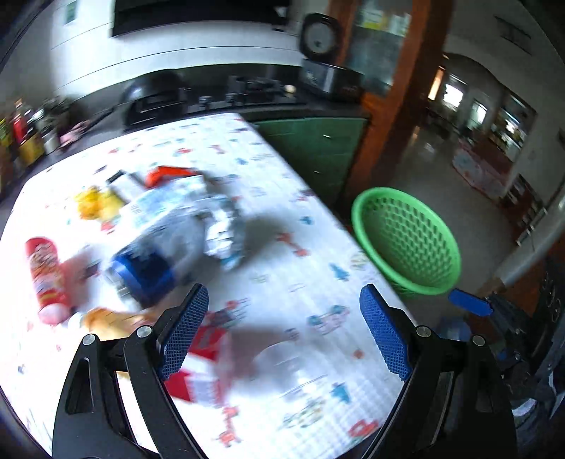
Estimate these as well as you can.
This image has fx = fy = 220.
### How far is point (309, 413) located from point (241, 272)?
(1) 31.1 centimetres (2) 18.1 centimetres (3) 91.7 centimetres (4) 53.4 centimetres
(2) 18.1 centimetres

### In three-dimensional space, how far apart are point (182, 95) and point (255, 57)?
(1) 121.2 centimetres (2) 179.6 centimetres (3) 55.2 centimetres (4) 81.8 centimetres
(3) 55.2 centimetres

### Which is further off, point (287, 307) or point (182, 95)?
(1) point (182, 95) (2) point (287, 307)
(1) point (182, 95)

